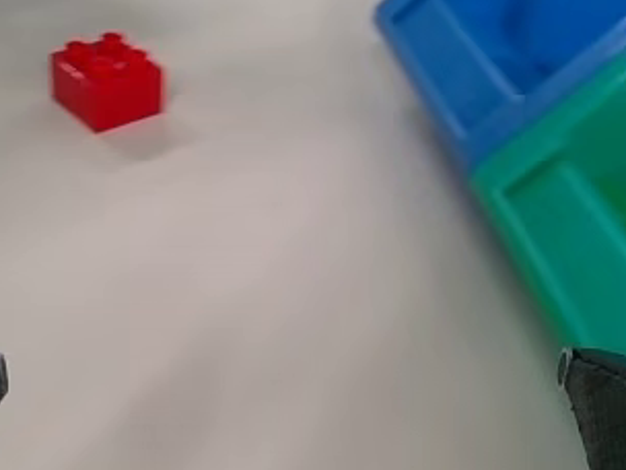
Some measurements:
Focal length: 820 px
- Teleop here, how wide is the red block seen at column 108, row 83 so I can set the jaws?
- 1.7in
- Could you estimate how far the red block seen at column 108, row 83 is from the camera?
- 11.9in
